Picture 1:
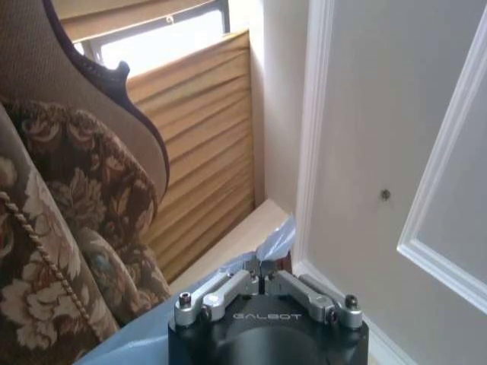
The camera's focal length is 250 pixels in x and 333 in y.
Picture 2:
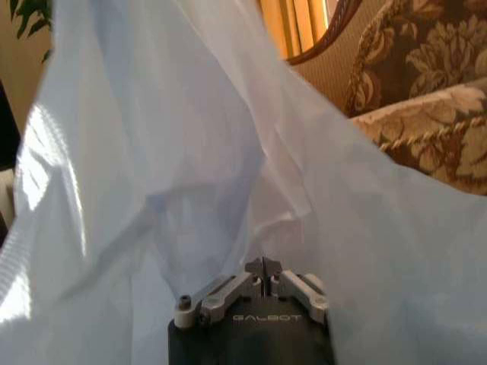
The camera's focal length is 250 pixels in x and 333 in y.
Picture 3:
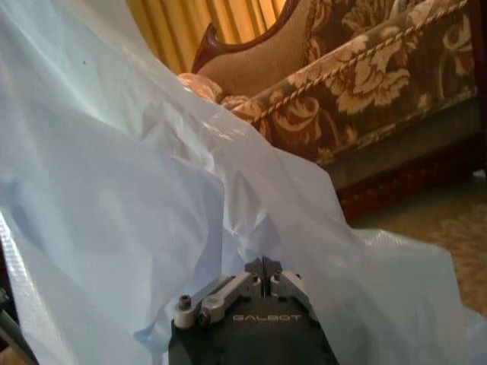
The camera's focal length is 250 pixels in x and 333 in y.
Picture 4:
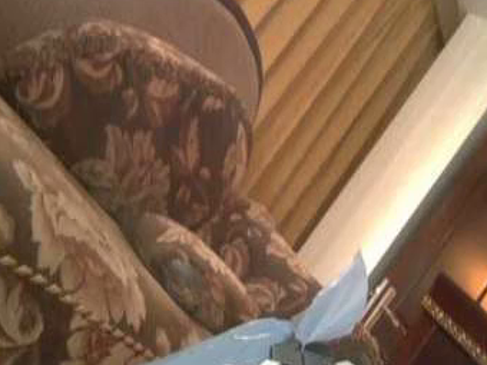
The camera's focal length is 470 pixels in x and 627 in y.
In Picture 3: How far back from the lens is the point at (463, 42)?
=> 0.60 m.
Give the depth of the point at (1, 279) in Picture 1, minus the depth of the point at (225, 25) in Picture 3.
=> -1.66 m.
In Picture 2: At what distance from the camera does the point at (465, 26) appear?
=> 0.88 m.
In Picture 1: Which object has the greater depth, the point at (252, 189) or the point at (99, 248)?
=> The point at (252, 189).
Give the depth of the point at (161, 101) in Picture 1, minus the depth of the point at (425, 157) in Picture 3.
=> 1.53 m.
